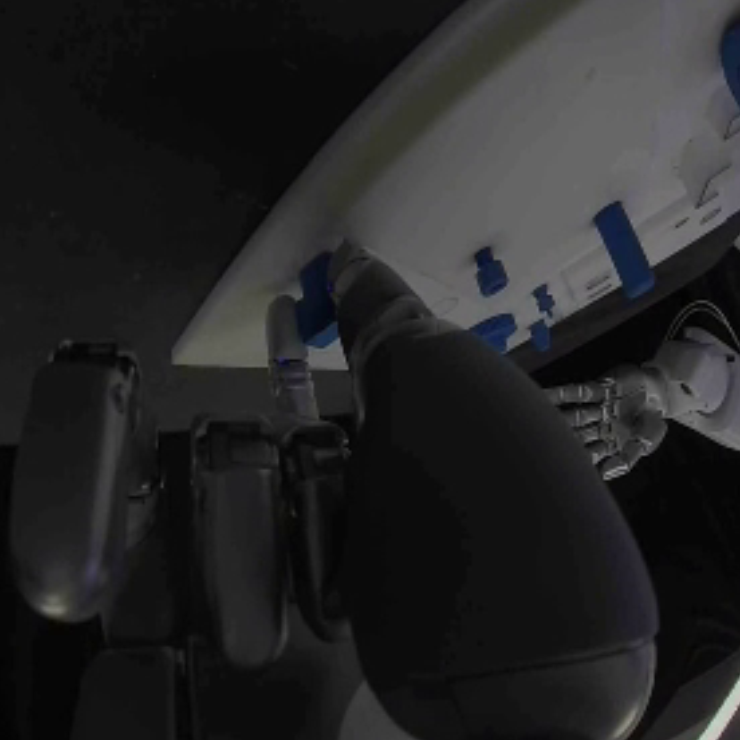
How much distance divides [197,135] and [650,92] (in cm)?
13.8

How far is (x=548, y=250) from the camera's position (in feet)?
0.558

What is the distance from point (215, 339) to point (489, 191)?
0.128 meters

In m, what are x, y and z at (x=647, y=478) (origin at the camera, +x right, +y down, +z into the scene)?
(0.912, 0.283, 0.961)

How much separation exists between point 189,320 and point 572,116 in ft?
0.524

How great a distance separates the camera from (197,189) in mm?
95

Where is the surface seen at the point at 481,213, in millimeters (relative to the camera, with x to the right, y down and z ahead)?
(40, -45, 120)

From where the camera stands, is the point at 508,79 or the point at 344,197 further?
the point at 344,197

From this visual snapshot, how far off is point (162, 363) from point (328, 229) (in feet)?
0.367

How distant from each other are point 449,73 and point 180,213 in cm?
8.4

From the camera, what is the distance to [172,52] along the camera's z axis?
0.060 metres

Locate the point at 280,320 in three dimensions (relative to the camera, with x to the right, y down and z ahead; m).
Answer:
(-0.036, -0.016, 0.143)

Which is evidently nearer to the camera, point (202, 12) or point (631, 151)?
point (202, 12)

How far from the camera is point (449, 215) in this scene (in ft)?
0.380

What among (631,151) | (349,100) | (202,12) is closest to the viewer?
(202,12)

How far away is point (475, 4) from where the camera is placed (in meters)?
0.068

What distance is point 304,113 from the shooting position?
0.088 m

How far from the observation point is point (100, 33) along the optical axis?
4.9 cm

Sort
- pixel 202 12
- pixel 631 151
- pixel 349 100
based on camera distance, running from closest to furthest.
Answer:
1. pixel 202 12
2. pixel 349 100
3. pixel 631 151

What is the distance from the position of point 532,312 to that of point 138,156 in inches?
13.07

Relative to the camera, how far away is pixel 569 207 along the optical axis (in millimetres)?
136

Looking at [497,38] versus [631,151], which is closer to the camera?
[497,38]

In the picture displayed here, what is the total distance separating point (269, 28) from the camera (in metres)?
0.065
